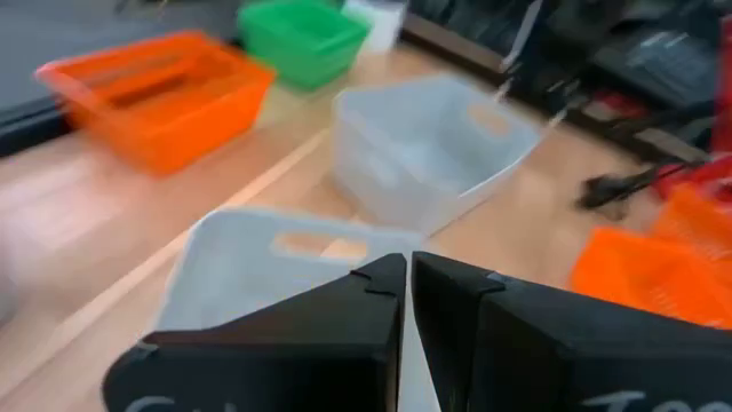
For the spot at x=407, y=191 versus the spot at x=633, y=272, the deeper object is the spot at x=633, y=272.
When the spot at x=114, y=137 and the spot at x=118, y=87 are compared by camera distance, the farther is the spot at x=118, y=87.
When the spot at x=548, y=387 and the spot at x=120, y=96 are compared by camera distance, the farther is the spot at x=120, y=96.
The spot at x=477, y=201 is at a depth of 16.9 inches.
